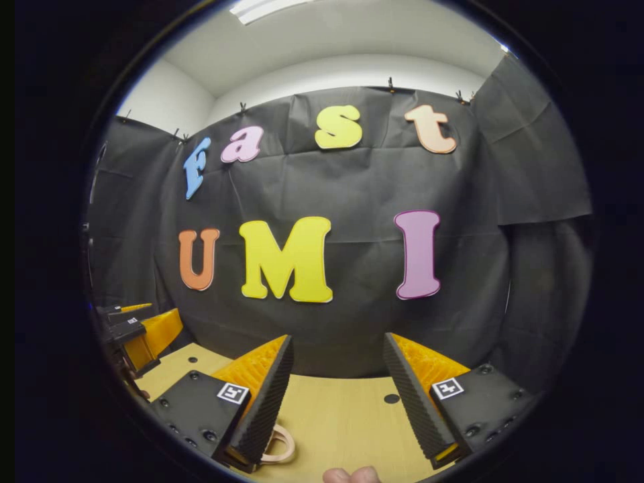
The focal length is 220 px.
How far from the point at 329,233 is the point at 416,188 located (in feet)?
1.059

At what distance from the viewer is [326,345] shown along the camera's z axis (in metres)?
0.685

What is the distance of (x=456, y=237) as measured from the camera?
0.608 meters

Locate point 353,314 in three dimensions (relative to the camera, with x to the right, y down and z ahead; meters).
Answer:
(0.098, 0.259, 0.659)

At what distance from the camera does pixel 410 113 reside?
2.160 ft

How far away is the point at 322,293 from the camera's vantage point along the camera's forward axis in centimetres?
68.3

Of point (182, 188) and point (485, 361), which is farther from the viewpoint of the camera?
point (182, 188)

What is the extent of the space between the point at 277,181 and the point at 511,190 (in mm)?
849

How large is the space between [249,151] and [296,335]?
31.81 inches

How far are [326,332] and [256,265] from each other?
354 mm

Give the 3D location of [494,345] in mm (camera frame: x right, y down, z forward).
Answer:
(661, 433, 559)

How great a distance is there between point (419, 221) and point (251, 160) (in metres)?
0.648

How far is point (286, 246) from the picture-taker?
71.6cm

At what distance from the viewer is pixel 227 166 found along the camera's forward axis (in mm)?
791

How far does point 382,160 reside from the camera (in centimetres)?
66.9

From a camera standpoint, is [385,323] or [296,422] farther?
[385,323]

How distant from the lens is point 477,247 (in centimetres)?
59.4

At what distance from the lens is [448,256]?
611mm

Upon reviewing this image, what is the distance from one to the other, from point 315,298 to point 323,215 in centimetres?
30.2

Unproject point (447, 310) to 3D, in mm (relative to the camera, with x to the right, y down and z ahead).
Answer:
(412, 247, 604)

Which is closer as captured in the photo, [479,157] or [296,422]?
[296,422]
